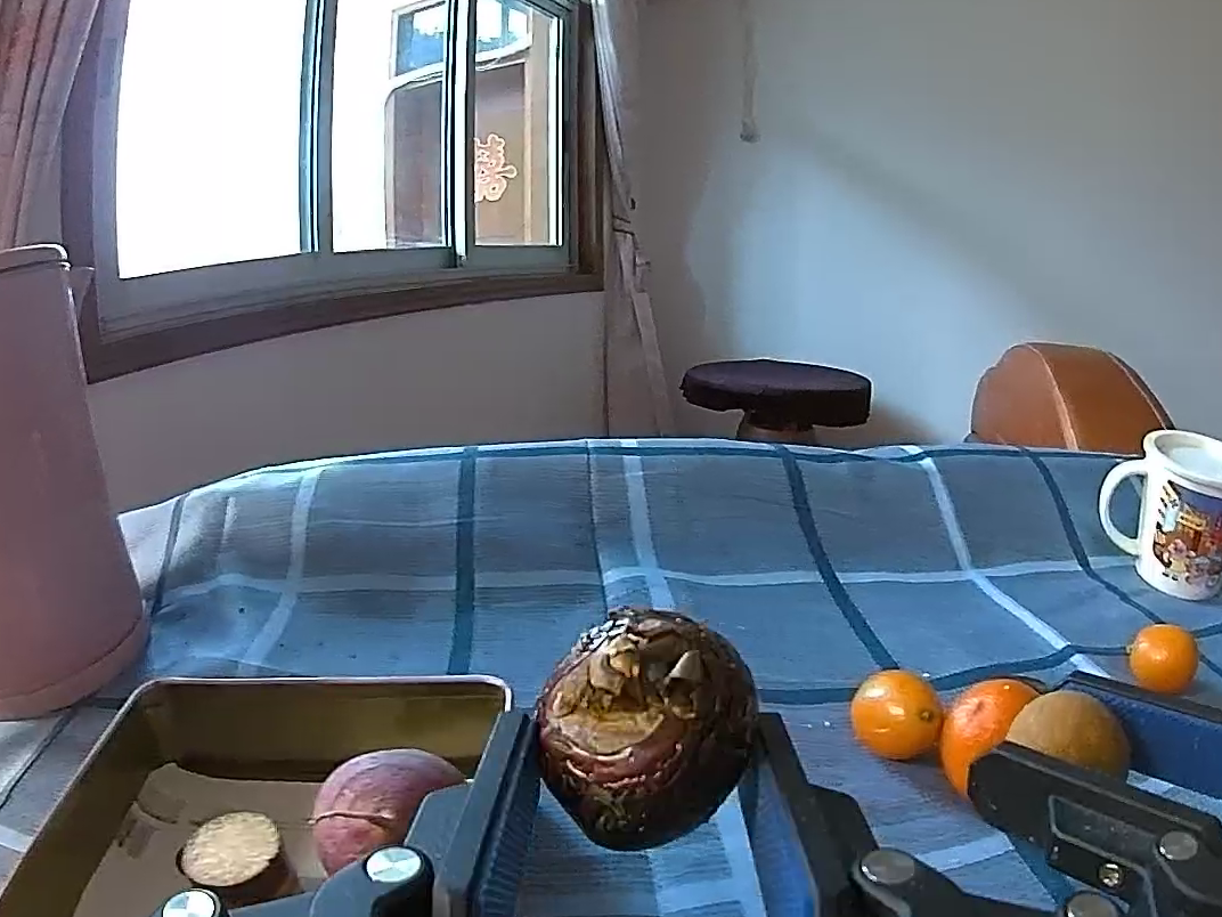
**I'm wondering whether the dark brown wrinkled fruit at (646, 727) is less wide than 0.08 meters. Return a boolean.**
True

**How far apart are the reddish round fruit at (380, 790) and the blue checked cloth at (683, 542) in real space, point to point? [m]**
0.266 meters.

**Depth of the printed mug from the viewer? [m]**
0.359 meters.

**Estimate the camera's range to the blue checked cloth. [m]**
0.413 meters.

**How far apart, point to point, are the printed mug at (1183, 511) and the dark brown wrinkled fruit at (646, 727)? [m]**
0.448 meters.

